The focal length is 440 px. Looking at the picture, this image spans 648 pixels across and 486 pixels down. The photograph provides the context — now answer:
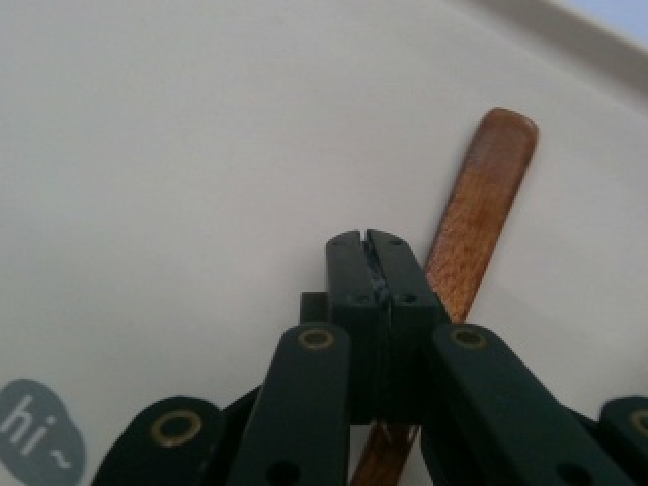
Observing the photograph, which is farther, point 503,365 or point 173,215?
point 173,215

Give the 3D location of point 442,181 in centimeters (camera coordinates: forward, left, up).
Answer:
(12.3, -3.3, 1.7)

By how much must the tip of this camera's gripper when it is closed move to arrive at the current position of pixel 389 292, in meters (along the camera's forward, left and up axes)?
(-0.035, -0.002, -0.002)

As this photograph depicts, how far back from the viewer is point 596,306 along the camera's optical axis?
0.354ft

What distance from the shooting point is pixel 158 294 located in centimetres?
11.9

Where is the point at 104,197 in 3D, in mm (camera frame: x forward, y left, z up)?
(131, 66, 14)

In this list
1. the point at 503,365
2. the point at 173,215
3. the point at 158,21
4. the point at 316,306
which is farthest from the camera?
the point at 158,21

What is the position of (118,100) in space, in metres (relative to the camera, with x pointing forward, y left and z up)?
(0.143, 0.067, 0.047)

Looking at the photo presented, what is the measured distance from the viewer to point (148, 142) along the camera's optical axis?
13.6 cm

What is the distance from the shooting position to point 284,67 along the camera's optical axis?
0.464ft

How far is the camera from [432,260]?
11.4cm

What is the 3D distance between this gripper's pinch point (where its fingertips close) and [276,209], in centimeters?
3.0

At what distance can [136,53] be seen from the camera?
15.0cm

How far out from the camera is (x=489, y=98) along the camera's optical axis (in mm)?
130

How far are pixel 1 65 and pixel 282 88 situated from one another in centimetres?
10.2

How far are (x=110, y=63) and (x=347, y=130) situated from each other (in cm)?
8.6

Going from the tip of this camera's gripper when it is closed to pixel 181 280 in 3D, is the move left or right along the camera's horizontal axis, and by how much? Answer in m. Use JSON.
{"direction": "left", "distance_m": 0.048}

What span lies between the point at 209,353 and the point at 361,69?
9.6 cm

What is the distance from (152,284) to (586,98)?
0.442ft

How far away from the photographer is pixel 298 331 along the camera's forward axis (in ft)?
0.238

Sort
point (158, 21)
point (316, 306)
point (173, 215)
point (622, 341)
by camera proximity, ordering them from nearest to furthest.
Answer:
1. point (316, 306)
2. point (622, 341)
3. point (173, 215)
4. point (158, 21)

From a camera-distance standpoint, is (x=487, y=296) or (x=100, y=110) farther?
(x=100, y=110)

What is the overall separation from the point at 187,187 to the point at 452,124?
0.263 ft

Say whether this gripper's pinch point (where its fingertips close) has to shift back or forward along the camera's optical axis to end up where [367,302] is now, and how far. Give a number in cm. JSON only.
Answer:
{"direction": "back", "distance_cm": 3.7}

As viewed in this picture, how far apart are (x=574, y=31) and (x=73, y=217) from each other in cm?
15.7

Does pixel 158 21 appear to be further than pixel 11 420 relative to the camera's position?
Yes

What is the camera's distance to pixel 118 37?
0.502 feet
